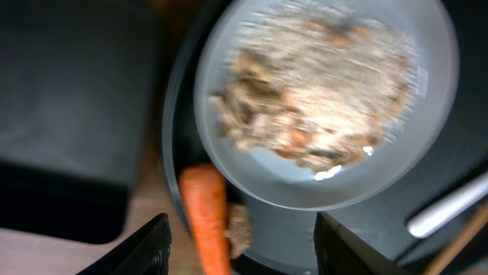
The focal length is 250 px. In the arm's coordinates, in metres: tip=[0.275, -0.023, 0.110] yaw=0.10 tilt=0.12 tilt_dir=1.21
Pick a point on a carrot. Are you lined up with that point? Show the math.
Carrot: at (206, 214)
Going straight down, the gripper lands at: (236, 136)
Gap right in the image ~ -0.024 m
Gap up in the image ~ -0.058 m
Image right, in the arm's axes = (cos(yaw), sin(yaw)) = (cos(0.10), sin(0.10)) = (0.995, 0.100)
Image up, in the arm's axes = (-sin(yaw), cos(yaw)) = (-0.100, 0.995)
Move = gap right * image right + gap up * image up = -0.024 * (0.995, 0.100) + (-0.058) * (-0.100, 0.995) = (-0.018, -0.060) m
Goal = tip + move = (0.275, -0.023) + (-0.018, -0.060) = (0.257, -0.083) m
Distance to move = sqrt((-0.018)**2 + (-0.060)**2) = 0.063 m
Lined up (within 0.02 m)? 0.063 >= 0.02, so no
